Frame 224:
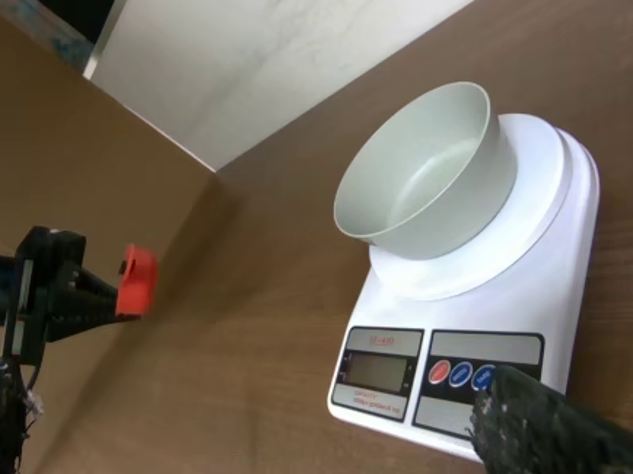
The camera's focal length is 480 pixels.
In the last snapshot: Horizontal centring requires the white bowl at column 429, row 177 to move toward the left.
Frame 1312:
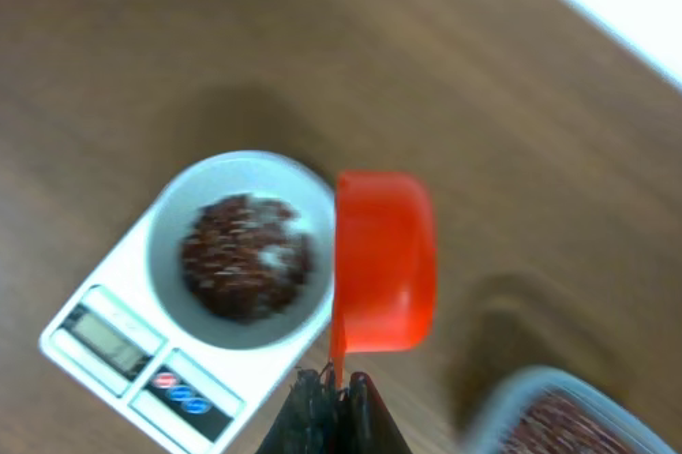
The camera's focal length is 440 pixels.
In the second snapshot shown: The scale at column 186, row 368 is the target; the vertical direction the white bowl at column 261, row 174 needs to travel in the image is down.
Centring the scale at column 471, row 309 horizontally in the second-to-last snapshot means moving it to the left.
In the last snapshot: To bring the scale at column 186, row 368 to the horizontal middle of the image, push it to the right.
